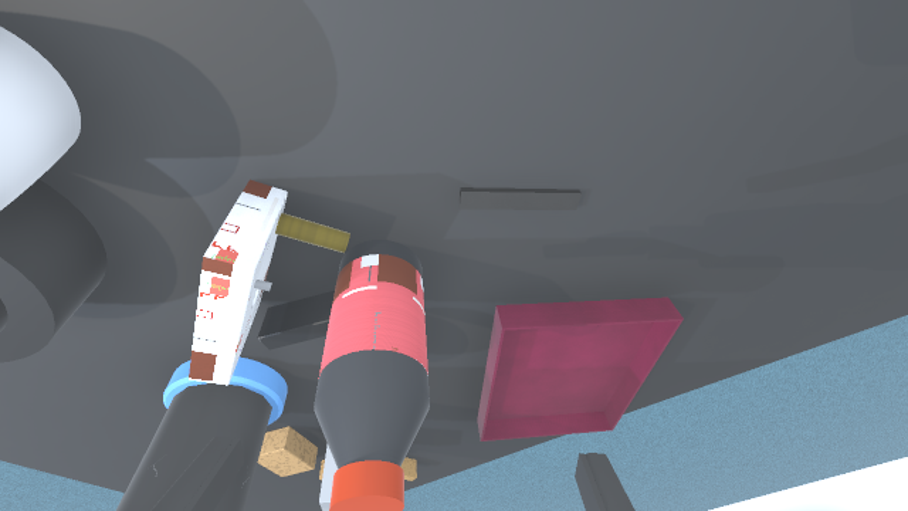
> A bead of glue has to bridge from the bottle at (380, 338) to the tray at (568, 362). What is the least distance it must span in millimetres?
66
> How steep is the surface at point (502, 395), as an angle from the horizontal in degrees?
0
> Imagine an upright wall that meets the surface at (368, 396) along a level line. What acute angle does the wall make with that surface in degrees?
28
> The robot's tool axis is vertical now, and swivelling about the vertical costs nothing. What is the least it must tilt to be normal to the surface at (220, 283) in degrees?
0
